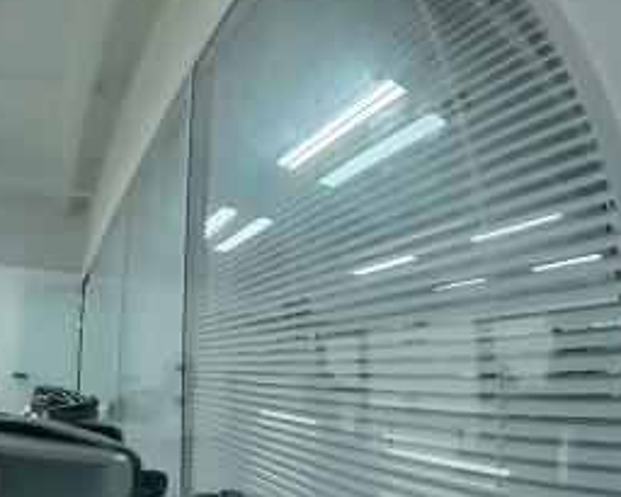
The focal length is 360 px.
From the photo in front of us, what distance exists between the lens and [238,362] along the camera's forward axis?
0.861m

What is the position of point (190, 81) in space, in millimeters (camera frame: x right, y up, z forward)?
(-470, 715, 1446)

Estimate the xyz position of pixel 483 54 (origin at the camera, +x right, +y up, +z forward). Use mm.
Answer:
(251, 274, 503)

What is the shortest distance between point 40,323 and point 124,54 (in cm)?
382.5

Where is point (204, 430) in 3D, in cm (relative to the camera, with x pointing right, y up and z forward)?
(-29.0, -52.5, 94.3)

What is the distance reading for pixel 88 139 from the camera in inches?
137.87

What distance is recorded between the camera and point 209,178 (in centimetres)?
117.7

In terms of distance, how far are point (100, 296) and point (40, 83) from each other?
2.037 meters

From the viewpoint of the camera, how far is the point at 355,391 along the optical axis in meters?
0.578

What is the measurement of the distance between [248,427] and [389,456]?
39.9 centimetres

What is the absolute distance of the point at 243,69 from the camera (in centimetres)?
110.0

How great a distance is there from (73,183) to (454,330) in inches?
196.27

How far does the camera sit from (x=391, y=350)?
54.3cm

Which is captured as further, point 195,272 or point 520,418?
point 195,272

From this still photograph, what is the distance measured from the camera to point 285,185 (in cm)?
83.2

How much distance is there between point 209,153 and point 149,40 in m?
2.005

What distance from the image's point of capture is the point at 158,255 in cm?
149.5

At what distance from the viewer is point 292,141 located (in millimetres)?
836

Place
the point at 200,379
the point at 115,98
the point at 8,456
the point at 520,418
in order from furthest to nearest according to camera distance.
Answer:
the point at 115,98, the point at 200,379, the point at 520,418, the point at 8,456

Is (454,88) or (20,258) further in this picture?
(20,258)

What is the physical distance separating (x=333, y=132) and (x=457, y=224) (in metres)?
0.332

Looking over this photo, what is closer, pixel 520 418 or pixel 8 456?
pixel 8 456

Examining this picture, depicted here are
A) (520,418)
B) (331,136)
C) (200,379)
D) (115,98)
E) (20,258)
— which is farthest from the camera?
(20,258)
